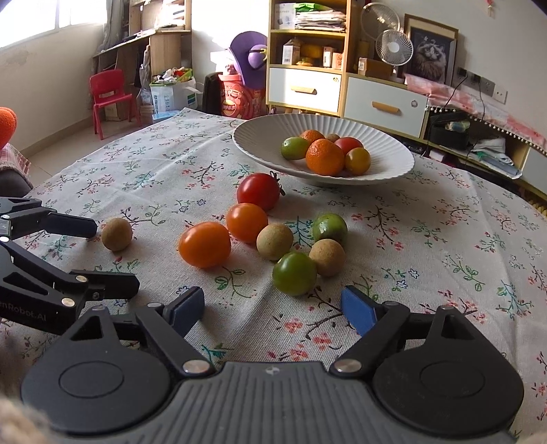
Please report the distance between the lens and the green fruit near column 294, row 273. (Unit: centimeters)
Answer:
It's 14.8 centimeters away.
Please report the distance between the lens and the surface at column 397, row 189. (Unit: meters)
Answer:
I'd estimate 0.273 meters.
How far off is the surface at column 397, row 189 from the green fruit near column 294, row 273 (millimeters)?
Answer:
It comes to 195 millimeters.
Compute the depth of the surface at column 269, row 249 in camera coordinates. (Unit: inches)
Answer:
Roughly 6.7 inches from the viewpoint.
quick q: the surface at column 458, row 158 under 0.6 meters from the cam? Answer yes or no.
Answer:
no
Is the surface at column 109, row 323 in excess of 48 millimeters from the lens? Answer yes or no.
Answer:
yes
